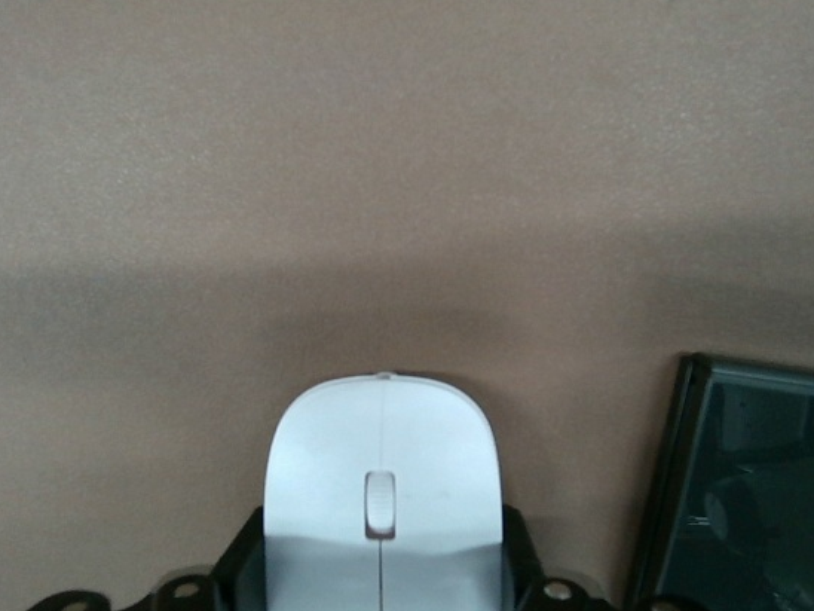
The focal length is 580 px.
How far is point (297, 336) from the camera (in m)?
0.144
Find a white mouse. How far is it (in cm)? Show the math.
Position in the image: (383, 488)
Edges: (265, 532), (501, 532)
Span in pixels = 501 - 265 = 236 px
Actual span ≈ 5.5 cm
Depth = focal length * actual span / span in pixels = 580 * 5.5 / 236 = 13.5 cm
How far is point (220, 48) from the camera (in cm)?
13.2
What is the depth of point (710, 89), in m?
0.129
